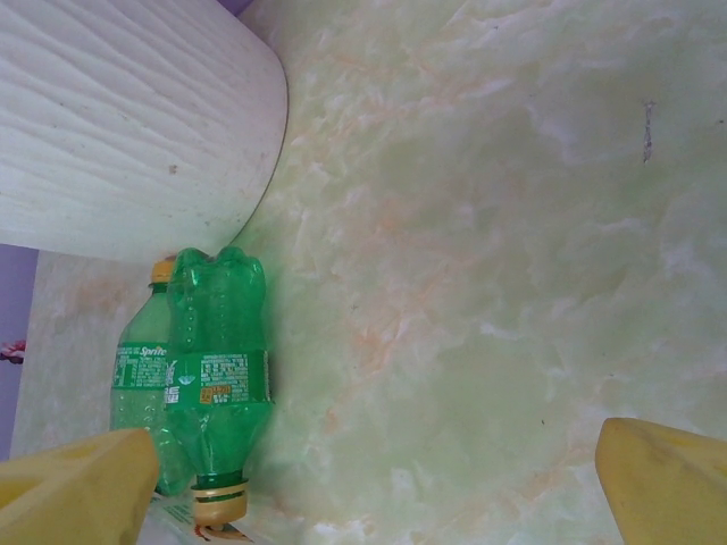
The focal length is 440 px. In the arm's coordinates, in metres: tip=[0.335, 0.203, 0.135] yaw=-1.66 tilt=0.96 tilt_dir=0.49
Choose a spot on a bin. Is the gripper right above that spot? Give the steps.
Bin: pixel (148, 125)
Going straight down, the gripper lands at: (555, 429)
Gap right in the image ≈ -0.172 m
Gap up in the image ≈ 0.171 m
Image right, in the arm's axes = (cos(yaw), sin(yaw)) = (cos(-1.66), sin(-1.66)) = (-0.089, -0.996)
Image up, in the arm's axes = (-sin(yaw), cos(yaw)) = (0.996, -0.089)
Move = gap right * image right + gap up * image up = -0.172 * (-0.089, -0.996) + 0.171 * (0.996, -0.089) = (0.186, 0.156) m
New position = tip + move = (0.335, 0.203) + (0.186, 0.156) = (0.521, 0.359) m
Length of the move = sqrt(0.186^2 + 0.156^2) = 0.243 m
Lined up (within 0.02 m)? 0.243 >= 0.02, so no
